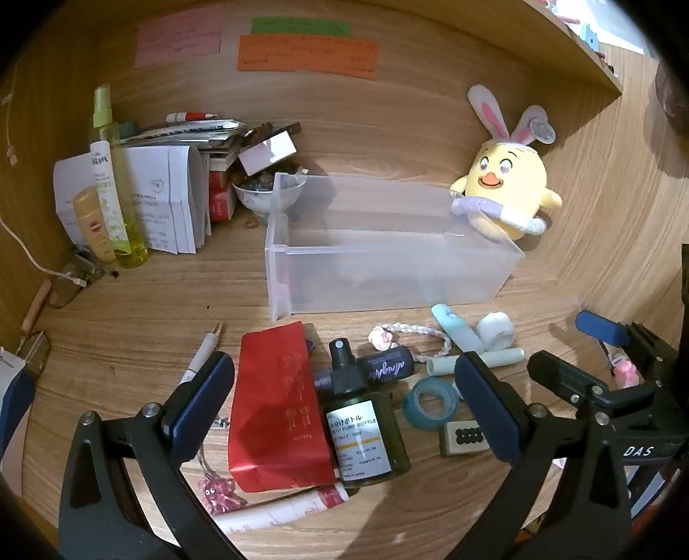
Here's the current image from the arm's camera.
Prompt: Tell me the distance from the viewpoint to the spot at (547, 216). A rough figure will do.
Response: Seen from the camera, the spot at (547, 216) lies at a depth of 37 centimetres.

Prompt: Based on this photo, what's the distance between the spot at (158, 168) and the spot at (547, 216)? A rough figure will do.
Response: The distance separating the spot at (158, 168) and the spot at (547, 216) is roughly 58 centimetres.

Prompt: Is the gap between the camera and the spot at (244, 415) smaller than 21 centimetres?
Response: yes

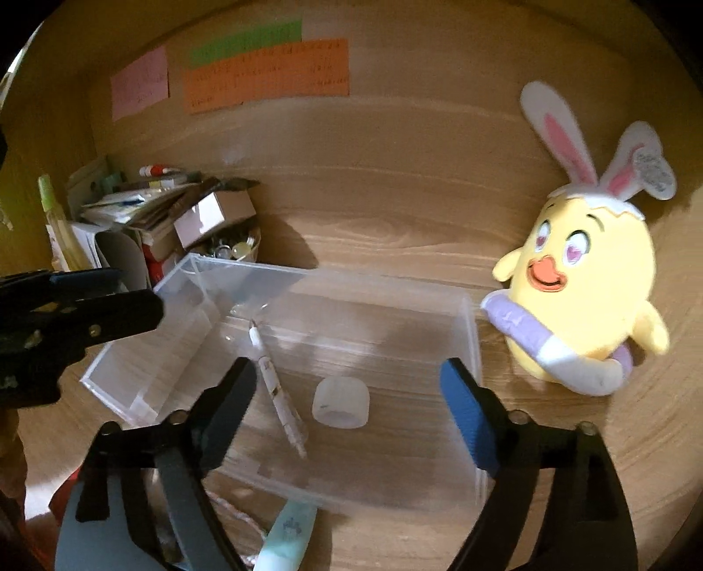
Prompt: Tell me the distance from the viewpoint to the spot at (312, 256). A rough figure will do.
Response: Seen from the camera, the spot at (312, 256) lies at a depth of 34 centimetres.

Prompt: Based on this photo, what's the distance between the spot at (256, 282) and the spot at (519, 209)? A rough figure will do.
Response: The distance separating the spot at (256, 282) and the spot at (519, 209) is roughly 28 centimetres.

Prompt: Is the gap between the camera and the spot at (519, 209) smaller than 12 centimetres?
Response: no

